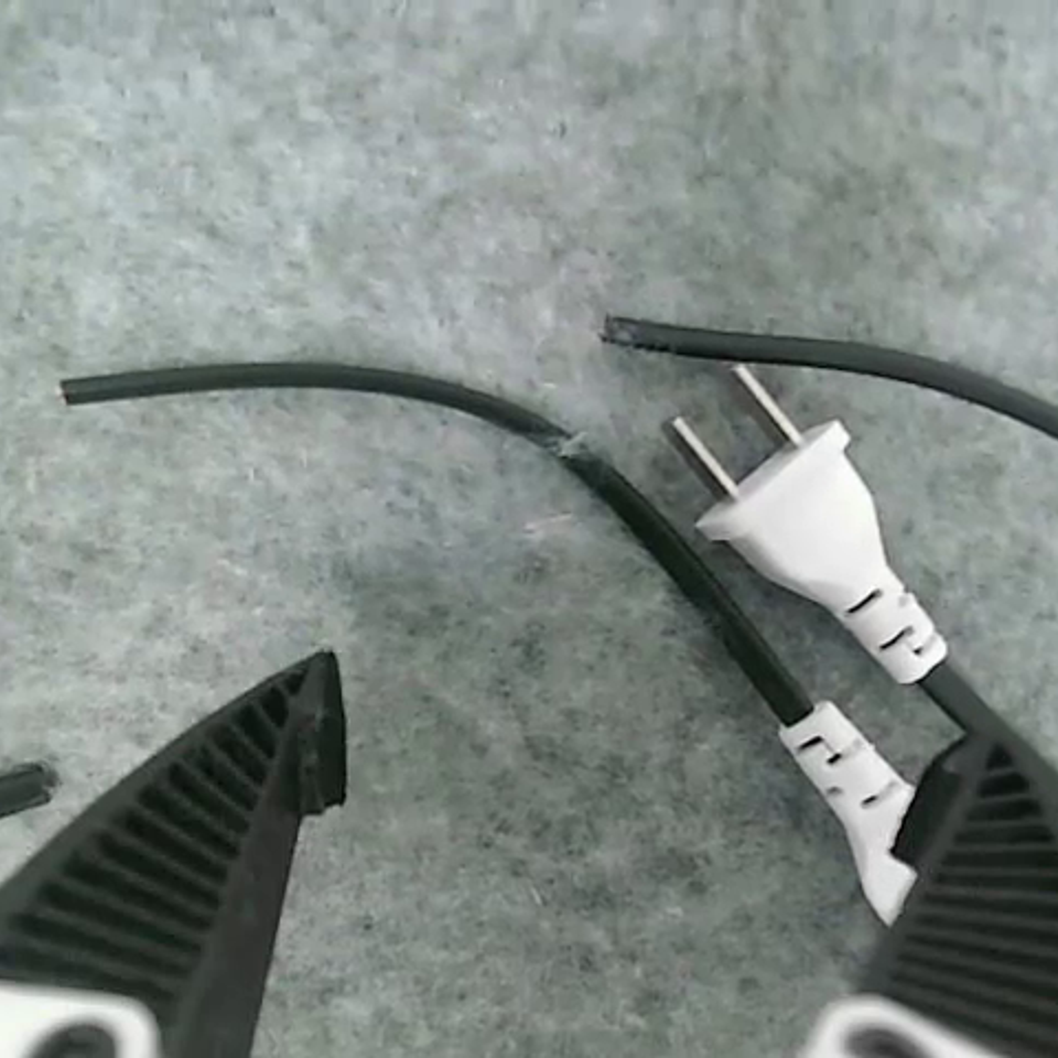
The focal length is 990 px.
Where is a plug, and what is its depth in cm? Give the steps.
Position in the image: (803, 516)
Edges: (777, 582), (859, 472)
Apparent span = √((859 - 777)² + (582 - 472)²) = 137 px
Actual span ≈ 2.0 cm
Distance from the camera = focal length · actual span / apparent span = 990 · 2.0 / 137 = 14.5 cm
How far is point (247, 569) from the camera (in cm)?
14.6
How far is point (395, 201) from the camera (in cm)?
15.3
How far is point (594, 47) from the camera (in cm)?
15.9
